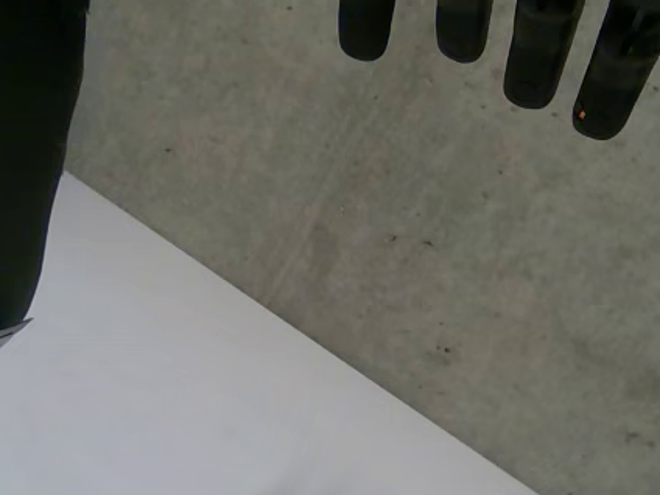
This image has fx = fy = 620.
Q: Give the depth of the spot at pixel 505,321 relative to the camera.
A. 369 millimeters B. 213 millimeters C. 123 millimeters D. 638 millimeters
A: D. 638 millimeters
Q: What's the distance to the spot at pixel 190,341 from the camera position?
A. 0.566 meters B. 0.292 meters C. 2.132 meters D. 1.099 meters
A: A. 0.566 meters
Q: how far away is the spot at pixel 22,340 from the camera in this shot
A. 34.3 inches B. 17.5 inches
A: B. 17.5 inches
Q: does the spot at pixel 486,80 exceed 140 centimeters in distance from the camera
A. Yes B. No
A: B. No
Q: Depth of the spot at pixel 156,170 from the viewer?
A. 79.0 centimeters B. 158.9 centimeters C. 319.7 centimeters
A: A. 79.0 centimeters
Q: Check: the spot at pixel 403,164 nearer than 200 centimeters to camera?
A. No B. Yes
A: B. Yes
